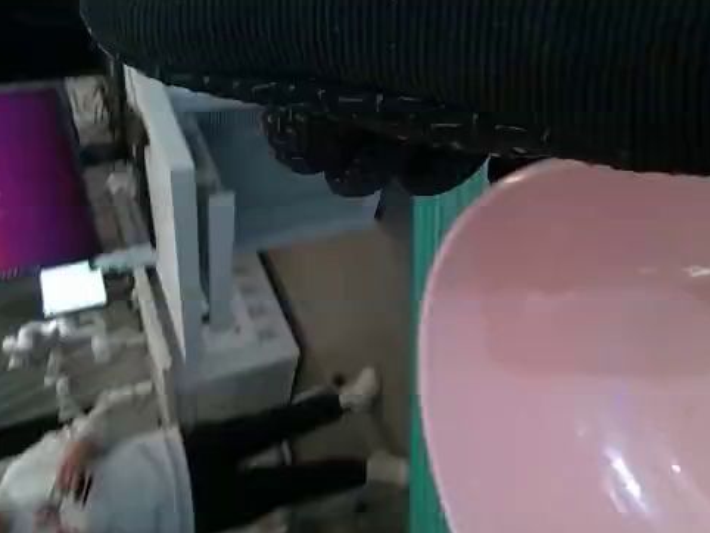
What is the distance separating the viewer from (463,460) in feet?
0.70

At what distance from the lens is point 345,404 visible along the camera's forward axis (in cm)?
220.1

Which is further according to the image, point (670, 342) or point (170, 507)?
point (170, 507)

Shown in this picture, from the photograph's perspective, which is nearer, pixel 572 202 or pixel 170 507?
pixel 572 202

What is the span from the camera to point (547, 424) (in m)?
0.21

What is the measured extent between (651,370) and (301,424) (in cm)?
200.4

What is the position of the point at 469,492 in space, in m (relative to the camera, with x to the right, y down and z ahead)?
(0.040, 0.080, 0.211)

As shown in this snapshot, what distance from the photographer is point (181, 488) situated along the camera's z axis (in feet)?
5.69

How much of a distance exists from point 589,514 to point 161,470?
67.61 inches

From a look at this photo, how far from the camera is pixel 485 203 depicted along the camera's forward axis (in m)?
0.16

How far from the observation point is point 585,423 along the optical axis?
0.21 m

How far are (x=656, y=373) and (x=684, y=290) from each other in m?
0.04

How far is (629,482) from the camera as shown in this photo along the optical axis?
0.21m

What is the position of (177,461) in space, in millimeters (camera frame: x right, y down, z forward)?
(-523, 575, 1761)

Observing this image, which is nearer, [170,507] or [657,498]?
[657,498]

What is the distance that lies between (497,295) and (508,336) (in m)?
0.02

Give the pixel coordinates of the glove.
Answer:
[480, 33]

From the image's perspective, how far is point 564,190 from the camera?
15.4 centimetres
